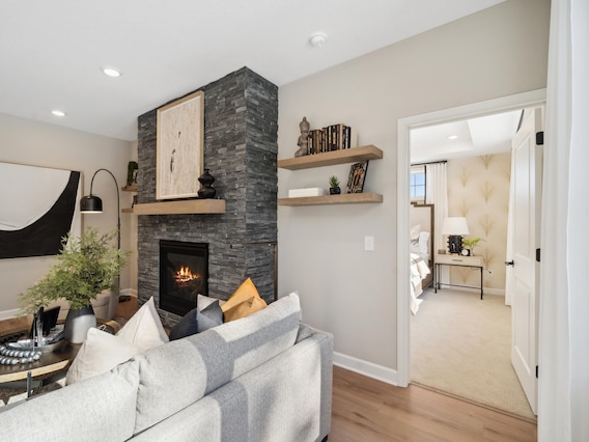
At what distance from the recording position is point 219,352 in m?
1.14

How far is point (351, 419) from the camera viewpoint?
6.48ft

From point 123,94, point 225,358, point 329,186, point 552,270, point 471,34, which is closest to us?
point 225,358

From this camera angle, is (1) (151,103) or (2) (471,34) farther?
(1) (151,103)

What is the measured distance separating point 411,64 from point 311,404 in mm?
2465

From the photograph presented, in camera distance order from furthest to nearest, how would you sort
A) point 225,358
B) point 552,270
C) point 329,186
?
point 329,186
point 552,270
point 225,358

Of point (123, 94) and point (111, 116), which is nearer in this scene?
point (123, 94)

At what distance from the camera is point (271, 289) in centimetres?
312

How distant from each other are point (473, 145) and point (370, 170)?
333 cm

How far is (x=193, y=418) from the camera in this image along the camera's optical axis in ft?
3.15

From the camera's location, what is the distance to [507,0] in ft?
6.68

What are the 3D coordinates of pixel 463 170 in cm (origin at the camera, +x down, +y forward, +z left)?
(-94, 577, -314)

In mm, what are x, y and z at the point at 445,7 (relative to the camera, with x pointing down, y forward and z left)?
(-1455, 2105, -1026)

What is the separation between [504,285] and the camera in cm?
532

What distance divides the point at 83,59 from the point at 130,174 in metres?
2.50

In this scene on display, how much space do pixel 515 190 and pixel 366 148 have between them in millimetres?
1545

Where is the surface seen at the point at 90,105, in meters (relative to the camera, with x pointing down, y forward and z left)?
(-1.44, 3.67, 2.53)

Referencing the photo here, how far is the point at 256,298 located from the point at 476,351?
246 centimetres

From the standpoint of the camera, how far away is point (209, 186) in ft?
9.90

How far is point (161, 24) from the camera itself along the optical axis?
2.20 meters

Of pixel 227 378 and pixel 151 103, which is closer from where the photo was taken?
pixel 227 378

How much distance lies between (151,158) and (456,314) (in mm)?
4561

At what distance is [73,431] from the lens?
74 centimetres
